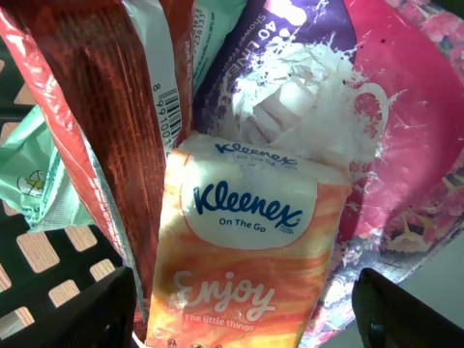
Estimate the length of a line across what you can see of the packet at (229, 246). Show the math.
Actual size ≈ 5.2 cm
Edges: (160, 238), (329, 258)
Apparent size = √((329 − 160)² + (258 − 238)²) = 170 px
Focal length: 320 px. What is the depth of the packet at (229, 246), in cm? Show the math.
Depth = focal length × actual size / apparent size = 320 × 5.2 / 170 = 9.8 cm
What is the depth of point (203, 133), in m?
0.116
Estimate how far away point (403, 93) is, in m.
0.091
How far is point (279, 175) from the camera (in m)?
0.090
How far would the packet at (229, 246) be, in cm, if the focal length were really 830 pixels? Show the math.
Depth = focal length × actual size / apparent size = 830 × 5.2 / 170 = 25.4 cm
